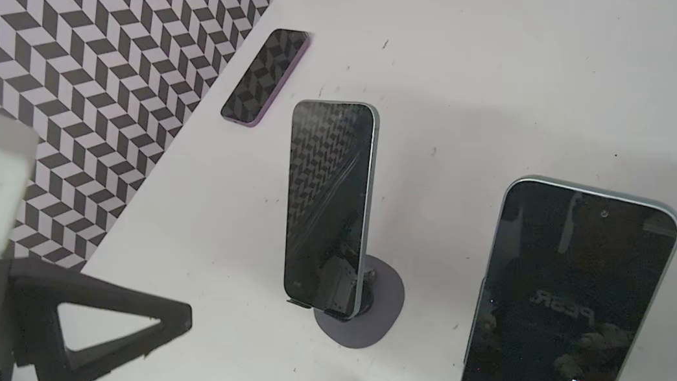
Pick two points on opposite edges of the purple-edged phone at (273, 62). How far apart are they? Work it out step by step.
Actual span ≈ 14.9 cm
Edge pixels: (235, 122), (295, 30)
Span in the image = √((295 - 235)² + (122 - 30)²) = 110 px
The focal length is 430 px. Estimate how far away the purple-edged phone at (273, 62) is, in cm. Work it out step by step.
Depth = focal length · actual span / span in the image = 430 · 14.9 / 110 = 58.2 cm
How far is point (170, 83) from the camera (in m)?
0.66
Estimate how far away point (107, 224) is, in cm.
66.4
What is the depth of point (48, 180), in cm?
58.1
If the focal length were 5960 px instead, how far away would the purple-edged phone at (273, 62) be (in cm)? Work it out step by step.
Depth = focal length · actual span / span in the image = 5960 · 14.9 / 110 = 807.3 cm
